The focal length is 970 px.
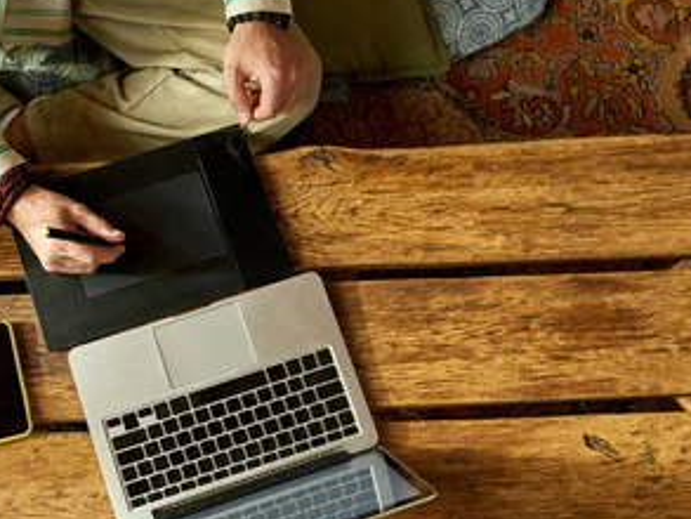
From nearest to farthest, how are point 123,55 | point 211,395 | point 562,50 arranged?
point 211,395
point 123,55
point 562,50

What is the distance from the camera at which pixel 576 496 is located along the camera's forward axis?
1075 mm

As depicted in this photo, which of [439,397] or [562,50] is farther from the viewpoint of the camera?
[562,50]

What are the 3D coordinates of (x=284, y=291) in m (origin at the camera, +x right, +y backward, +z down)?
(-0.07, -1.07, 0.03)

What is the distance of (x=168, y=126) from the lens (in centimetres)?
127

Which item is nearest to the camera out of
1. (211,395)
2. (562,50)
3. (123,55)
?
(211,395)

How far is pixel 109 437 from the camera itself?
102 centimetres

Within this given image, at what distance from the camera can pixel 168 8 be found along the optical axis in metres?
1.25

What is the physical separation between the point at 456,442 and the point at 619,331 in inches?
8.7

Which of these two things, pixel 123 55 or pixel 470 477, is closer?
pixel 470 477

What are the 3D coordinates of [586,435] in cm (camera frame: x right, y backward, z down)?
(26, -109, 19)

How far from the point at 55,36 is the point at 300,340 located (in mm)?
531

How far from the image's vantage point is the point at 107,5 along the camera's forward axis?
4.04ft

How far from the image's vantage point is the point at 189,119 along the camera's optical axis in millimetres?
1258

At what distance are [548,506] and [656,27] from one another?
92 centimetres

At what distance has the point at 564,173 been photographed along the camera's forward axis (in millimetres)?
1150

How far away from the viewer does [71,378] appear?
40.8 inches

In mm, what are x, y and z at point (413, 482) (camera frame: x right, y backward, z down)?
(66, -996, 222)

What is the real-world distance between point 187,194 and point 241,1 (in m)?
0.23

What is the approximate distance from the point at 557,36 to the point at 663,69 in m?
0.18

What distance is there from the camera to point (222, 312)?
1051mm

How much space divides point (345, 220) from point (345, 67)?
1.49 ft
